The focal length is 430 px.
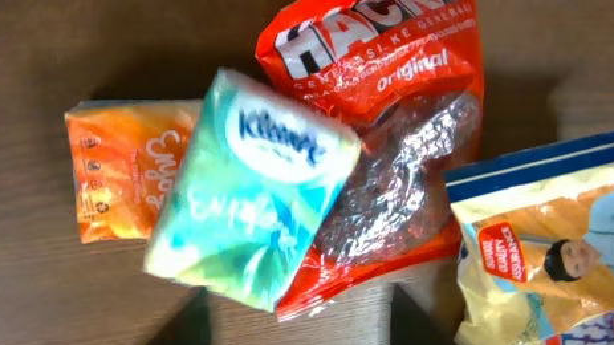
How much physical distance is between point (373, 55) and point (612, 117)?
17.4cm

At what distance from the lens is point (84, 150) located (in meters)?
0.147

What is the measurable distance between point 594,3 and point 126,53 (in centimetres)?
23.5

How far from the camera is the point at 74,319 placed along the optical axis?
7.78 inches

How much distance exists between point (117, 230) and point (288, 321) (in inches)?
4.26

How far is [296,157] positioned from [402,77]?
0.059 m

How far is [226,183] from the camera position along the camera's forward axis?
13.6cm

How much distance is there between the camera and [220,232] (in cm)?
14.1

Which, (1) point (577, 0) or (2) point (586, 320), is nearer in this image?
(2) point (586, 320)

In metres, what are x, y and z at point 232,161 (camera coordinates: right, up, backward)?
(-0.023, 0.004, -0.135)

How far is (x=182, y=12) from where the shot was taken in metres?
0.174

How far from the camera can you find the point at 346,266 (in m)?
0.182

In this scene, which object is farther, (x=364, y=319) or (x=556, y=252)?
(x=364, y=319)

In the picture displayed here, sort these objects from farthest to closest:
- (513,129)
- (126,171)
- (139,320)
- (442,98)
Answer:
1. (513,129)
2. (139,320)
3. (442,98)
4. (126,171)

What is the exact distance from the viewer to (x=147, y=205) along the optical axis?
6.10 inches

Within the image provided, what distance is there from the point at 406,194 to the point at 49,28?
6.17 inches

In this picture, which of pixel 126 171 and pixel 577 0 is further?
pixel 577 0

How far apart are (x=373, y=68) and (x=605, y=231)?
12.5cm

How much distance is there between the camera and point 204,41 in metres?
0.179

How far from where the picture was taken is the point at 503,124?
0.228 metres

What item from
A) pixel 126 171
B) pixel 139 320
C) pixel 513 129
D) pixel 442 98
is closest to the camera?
pixel 126 171

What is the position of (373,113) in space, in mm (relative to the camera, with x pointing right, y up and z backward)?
(26, 23, -170)

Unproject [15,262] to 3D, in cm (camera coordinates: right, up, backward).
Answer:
(-12.5, -3.8, -18.4)
